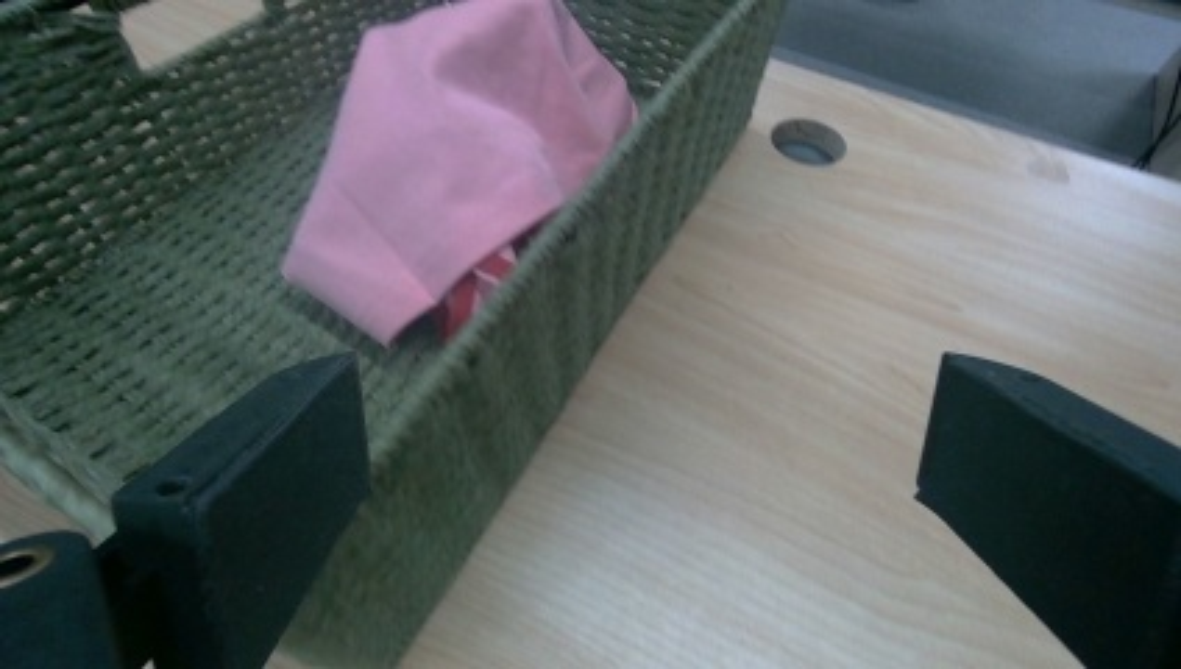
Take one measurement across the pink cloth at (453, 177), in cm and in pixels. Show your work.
True size ≈ 11.0 cm
Opposite edges: (357, 58), (508, 245)
Size in the image = √((508 - 357)² + (245 - 58)²) = 240 px
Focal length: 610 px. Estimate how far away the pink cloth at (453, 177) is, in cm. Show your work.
Depth = focal length × true size / size in the image = 610 × 11.0 / 240 = 28.0 cm
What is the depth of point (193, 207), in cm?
33.9
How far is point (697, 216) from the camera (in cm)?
35.4
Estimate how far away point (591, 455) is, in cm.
26.6
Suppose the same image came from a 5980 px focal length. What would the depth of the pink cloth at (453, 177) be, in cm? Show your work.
Depth = focal length × true size / size in the image = 5980 × 11.0 / 240 = 274.1 cm
